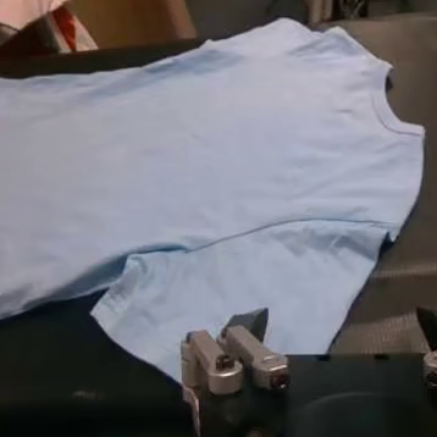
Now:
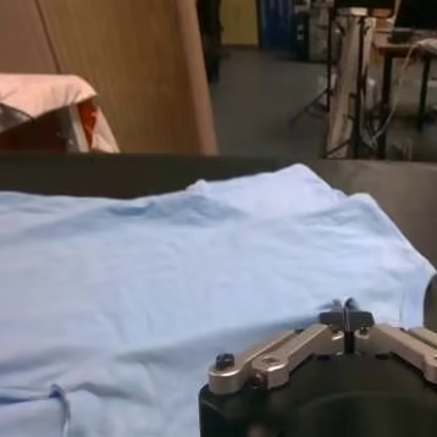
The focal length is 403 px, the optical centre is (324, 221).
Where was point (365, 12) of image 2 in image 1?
out of view
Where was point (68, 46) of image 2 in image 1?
out of view
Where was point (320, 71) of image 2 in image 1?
out of view
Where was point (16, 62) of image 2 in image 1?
out of view
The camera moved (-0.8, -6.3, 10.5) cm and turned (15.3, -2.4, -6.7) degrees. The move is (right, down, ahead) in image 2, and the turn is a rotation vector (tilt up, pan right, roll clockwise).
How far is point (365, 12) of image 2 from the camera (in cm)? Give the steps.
Match in image 1: out of view, so can't triangulate
Depth ≈ 211.8 cm
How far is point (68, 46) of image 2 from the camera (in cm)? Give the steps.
Match in image 1: out of view, so can't triangulate
Depth ≈ 158.2 cm
